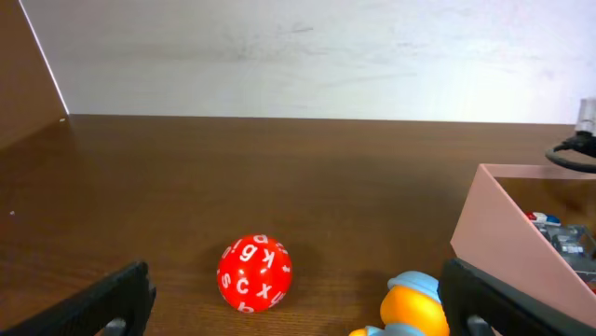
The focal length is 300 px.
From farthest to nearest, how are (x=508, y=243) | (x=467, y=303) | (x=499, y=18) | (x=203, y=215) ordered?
1. (x=499, y=18)
2. (x=203, y=215)
3. (x=508, y=243)
4. (x=467, y=303)

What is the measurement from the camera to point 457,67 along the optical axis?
55.5 cm

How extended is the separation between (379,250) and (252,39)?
43.8 centimetres

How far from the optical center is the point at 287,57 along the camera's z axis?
569 millimetres

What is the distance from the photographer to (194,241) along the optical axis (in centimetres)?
33.6

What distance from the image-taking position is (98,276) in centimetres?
29.7

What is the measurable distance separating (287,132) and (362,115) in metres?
0.163

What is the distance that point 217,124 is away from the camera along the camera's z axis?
0.603 meters

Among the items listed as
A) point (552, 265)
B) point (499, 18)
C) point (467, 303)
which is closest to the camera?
point (467, 303)

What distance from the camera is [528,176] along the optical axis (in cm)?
26.7

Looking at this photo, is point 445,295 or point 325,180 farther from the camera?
point 325,180

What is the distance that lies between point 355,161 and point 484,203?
226 mm

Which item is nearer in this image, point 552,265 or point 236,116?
point 552,265

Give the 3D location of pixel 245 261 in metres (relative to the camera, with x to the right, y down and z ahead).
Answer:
(-0.043, 0.074, 0.240)

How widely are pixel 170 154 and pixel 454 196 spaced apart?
439mm

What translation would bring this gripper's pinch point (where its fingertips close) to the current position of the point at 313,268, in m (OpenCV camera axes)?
(0.015, 0.066, 0.208)

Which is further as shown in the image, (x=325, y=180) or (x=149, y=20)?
(x=149, y=20)

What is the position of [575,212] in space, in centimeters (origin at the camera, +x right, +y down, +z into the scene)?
(25.4, 4.0, 27.4)

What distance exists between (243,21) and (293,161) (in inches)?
10.88

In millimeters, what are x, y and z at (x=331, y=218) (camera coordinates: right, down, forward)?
(38, 60, 365)

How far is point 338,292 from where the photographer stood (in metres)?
0.280

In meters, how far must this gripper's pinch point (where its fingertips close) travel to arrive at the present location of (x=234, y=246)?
0.170

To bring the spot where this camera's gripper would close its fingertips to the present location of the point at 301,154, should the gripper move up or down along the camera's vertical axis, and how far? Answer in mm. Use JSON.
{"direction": "up", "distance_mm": 57}

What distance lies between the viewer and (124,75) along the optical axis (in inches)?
24.01

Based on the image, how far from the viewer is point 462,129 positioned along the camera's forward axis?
574 millimetres

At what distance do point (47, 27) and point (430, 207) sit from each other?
2.468 feet

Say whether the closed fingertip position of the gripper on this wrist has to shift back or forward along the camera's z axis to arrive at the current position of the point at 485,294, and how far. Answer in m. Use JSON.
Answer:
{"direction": "back", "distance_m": 0.022}
